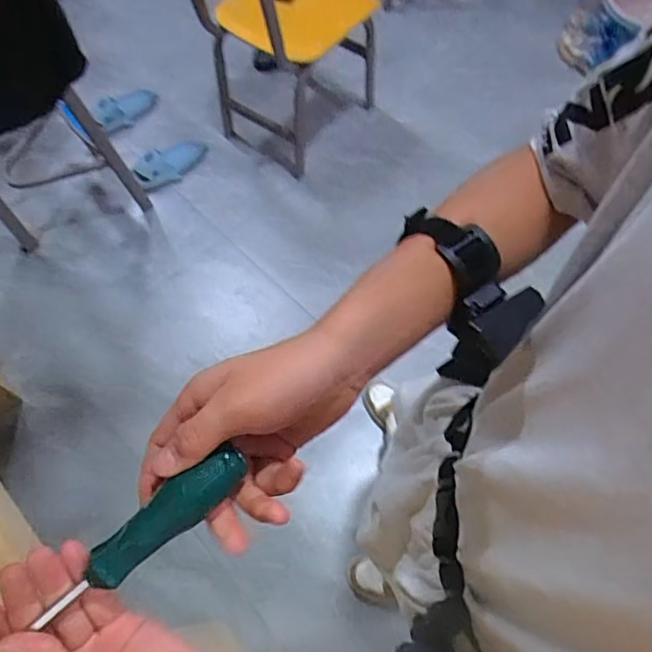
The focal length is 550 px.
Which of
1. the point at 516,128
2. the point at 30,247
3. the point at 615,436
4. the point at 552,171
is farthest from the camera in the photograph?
the point at 516,128

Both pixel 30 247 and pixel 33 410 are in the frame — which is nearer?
pixel 33 410

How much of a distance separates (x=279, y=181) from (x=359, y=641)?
1272mm

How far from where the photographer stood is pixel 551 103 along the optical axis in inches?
78.16

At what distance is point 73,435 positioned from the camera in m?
1.379

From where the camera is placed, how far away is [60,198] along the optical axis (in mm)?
1608

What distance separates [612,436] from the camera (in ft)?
0.823

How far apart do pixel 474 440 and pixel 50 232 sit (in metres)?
1.599

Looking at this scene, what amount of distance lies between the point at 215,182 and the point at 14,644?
61.41 inches

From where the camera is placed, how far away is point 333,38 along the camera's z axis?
4.673 feet

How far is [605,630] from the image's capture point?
0.246 meters

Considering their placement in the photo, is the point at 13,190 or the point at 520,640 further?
the point at 13,190

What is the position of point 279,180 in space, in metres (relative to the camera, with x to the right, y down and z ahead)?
(-0.149, -0.461, 1.729)

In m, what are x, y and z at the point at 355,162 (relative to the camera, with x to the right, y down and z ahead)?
(0.092, -0.520, 1.748)

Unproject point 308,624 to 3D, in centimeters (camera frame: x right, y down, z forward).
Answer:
(-4.0, 65.1, 121.8)

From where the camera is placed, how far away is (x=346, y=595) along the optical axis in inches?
49.30

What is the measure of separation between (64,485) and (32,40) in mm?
1012

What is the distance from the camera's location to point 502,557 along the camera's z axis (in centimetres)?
34.9

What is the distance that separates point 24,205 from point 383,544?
4.827 feet

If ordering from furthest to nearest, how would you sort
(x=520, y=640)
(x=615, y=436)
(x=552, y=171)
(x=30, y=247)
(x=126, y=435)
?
(x=30, y=247) > (x=126, y=435) > (x=552, y=171) > (x=520, y=640) > (x=615, y=436)

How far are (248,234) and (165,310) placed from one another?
0.337 m

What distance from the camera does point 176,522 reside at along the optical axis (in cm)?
30.2

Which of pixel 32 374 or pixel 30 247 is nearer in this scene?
pixel 32 374
